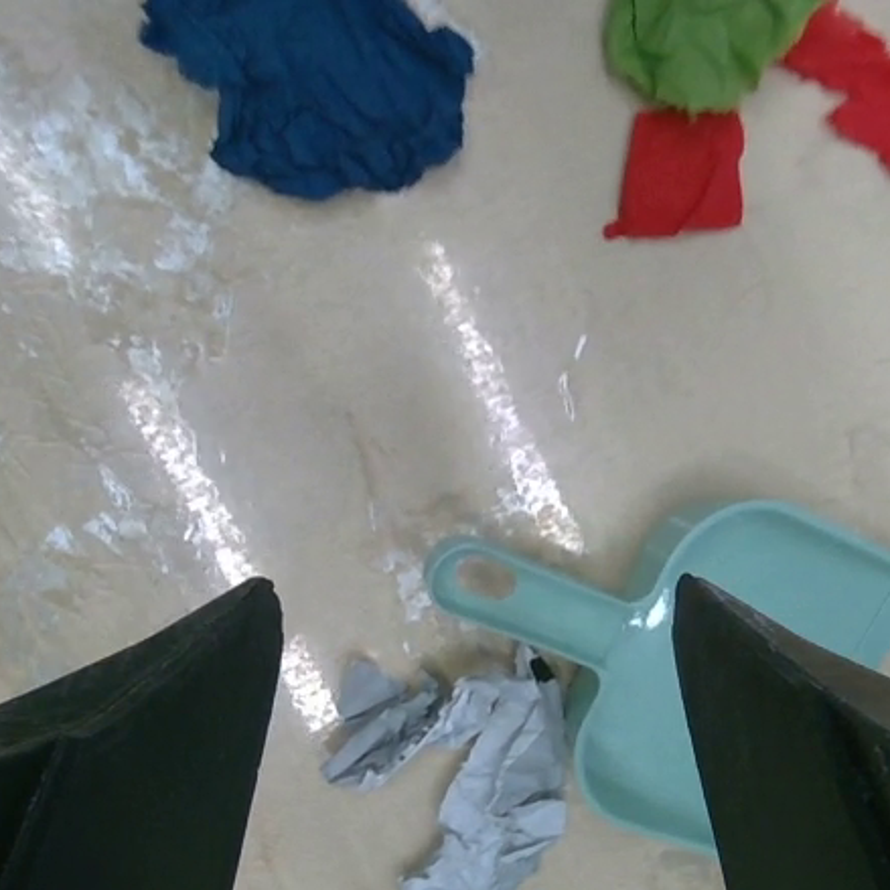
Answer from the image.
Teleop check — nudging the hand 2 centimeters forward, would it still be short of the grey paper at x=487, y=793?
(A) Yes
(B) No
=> (A)
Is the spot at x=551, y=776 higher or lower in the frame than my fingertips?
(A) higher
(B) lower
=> (B)
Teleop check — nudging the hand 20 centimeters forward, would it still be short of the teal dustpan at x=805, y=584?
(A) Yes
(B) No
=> (B)
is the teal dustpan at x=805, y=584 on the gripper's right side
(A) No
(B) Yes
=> (B)
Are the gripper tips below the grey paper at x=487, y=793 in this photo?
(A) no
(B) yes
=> (A)
